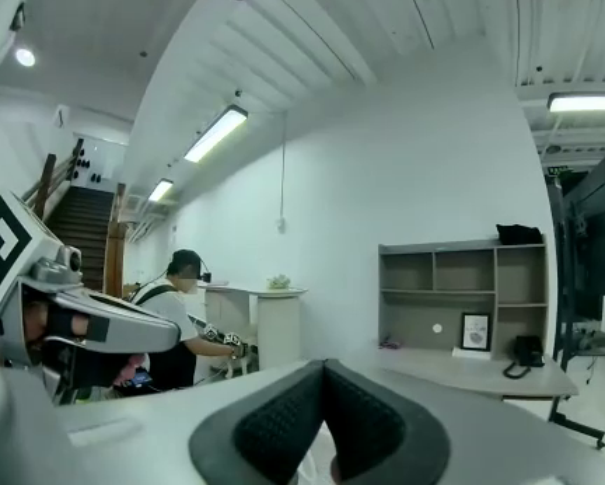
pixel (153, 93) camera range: 1.77 m
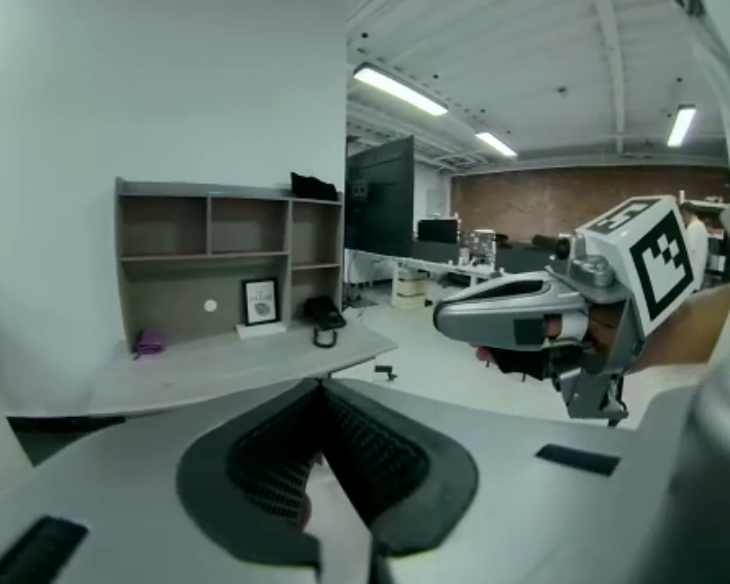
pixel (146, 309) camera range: 0.72 m
